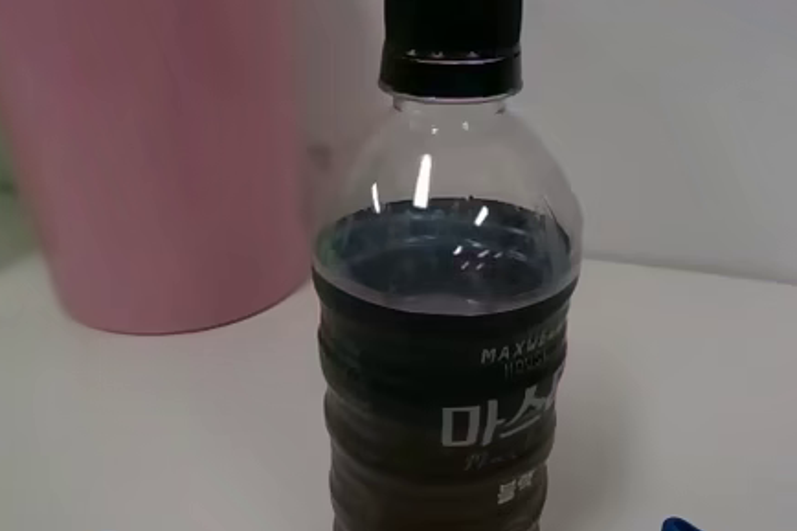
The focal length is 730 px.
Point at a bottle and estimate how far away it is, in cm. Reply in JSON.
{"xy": [445, 287], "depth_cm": 16.0}
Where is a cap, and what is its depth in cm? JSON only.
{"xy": [432, 33], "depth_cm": 14.6}
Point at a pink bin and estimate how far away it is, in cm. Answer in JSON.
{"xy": [129, 30], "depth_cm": 30.0}
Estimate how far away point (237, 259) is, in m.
0.375
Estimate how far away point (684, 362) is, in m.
0.347
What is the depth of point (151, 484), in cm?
28.4
